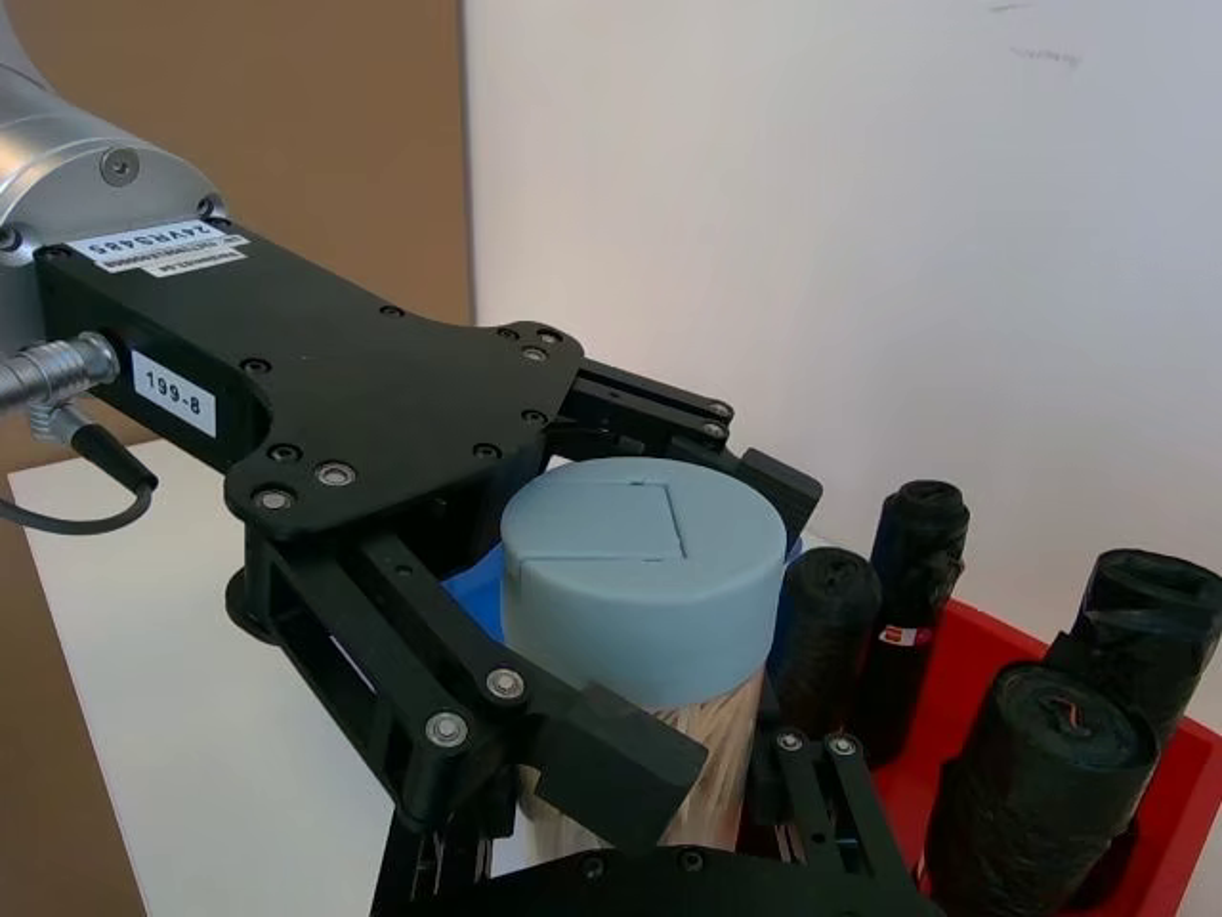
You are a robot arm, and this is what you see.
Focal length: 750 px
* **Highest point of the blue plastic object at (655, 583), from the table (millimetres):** 280
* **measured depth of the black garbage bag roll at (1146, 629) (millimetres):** 282
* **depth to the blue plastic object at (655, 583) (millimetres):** 92
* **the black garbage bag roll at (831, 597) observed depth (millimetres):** 274
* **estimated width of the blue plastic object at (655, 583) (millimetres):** 36
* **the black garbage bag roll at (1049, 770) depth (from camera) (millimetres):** 215
